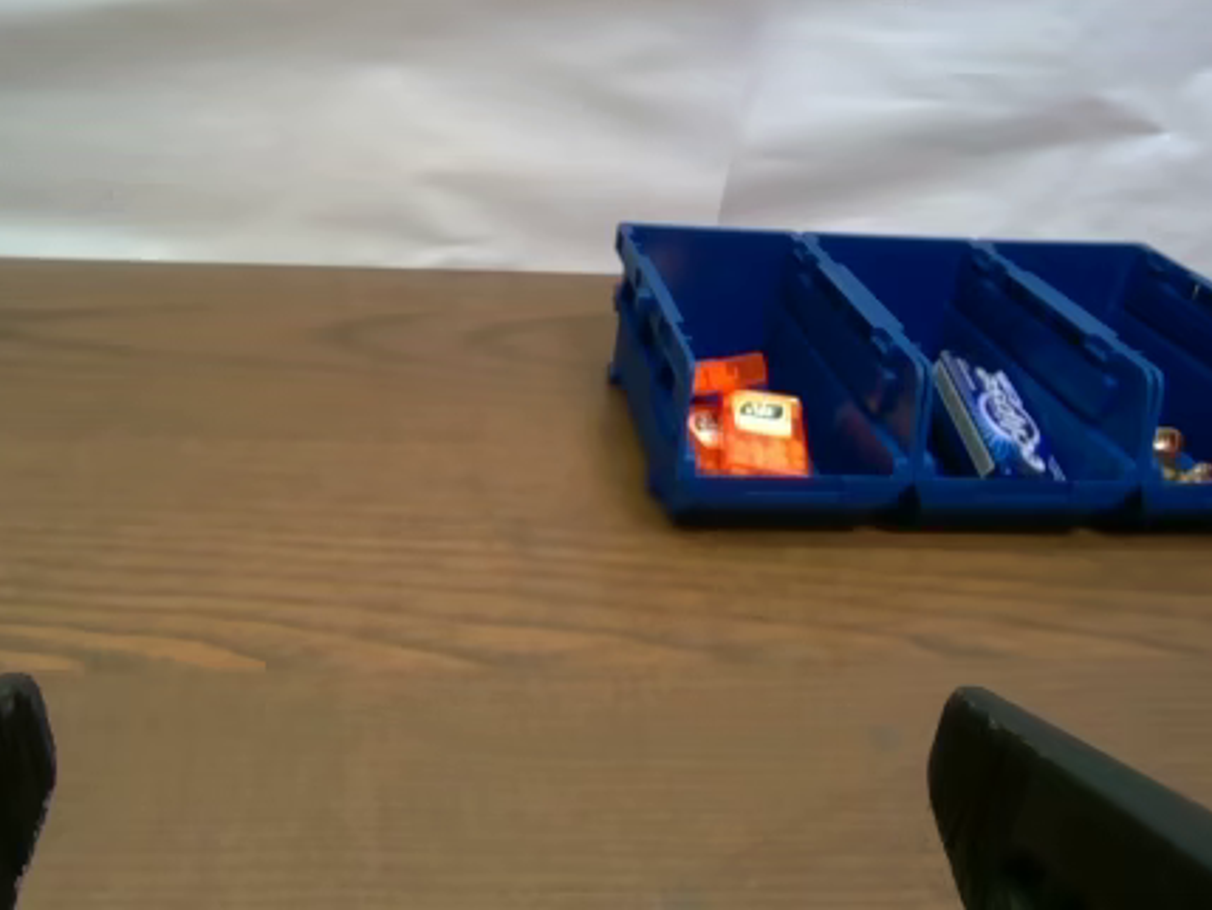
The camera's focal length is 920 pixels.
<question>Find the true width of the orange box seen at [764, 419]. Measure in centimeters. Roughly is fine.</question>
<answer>Around 4 cm across.</answer>
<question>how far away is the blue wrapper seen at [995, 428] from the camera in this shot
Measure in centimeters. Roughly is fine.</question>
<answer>Around 41 cm.</answer>
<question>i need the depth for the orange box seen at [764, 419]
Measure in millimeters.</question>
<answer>Estimated at 412 mm.</answer>
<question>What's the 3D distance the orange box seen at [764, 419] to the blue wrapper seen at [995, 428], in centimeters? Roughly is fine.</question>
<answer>My estimate is 10 cm.</answer>
